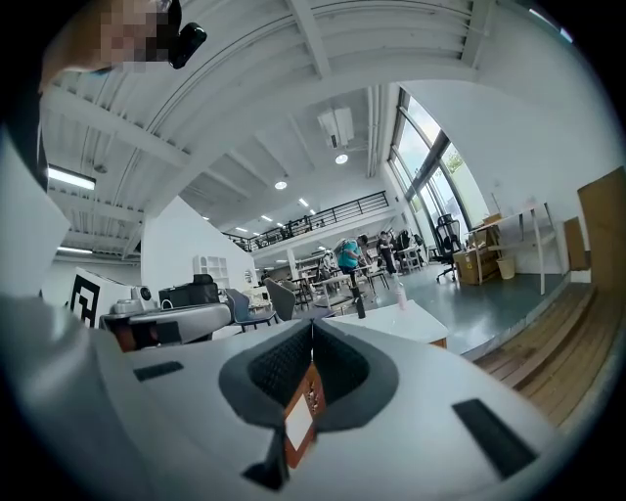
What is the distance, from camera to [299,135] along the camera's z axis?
4571 millimetres

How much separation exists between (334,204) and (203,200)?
6519mm

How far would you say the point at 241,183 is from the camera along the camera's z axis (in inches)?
247.79

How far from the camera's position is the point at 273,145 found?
487.7 cm

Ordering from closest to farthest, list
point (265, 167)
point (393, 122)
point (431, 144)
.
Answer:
1. point (431, 144)
2. point (393, 122)
3. point (265, 167)

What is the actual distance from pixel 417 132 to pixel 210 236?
6.330 meters

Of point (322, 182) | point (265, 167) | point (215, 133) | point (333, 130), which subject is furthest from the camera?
point (322, 182)

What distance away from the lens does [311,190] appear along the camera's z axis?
22.596ft

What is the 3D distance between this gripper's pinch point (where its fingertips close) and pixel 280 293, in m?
0.968

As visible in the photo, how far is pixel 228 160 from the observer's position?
490.3 centimetres

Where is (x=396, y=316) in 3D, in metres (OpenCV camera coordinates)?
(0.405, 0.328, 0.623)

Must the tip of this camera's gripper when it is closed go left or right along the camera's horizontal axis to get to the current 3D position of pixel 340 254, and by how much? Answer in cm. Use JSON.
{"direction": "right", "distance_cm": 60.1}

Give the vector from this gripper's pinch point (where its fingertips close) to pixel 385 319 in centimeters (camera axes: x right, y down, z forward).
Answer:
(36.2, 29.1, 53.0)

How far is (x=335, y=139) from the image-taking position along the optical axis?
3.985 m

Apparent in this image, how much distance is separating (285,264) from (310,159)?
16.975 feet

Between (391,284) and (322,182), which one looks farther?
(322,182)

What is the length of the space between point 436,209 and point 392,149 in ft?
8.924

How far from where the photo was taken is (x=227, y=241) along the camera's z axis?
4.562m

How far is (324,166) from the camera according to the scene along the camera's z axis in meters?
6.464

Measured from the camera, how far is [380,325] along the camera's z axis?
0.609 meters

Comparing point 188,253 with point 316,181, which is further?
point 316,181

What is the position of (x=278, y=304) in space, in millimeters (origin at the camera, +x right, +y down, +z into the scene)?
(-267, 432, 1083)

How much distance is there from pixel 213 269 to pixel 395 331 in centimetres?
443.0

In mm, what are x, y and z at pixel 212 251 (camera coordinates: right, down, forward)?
(-2914, 92, 3823)

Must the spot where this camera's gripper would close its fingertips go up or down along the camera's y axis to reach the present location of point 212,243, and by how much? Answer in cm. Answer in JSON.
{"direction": "up", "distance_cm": 22.2}

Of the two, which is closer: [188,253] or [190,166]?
[190,166]

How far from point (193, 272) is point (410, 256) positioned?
617.8 cm
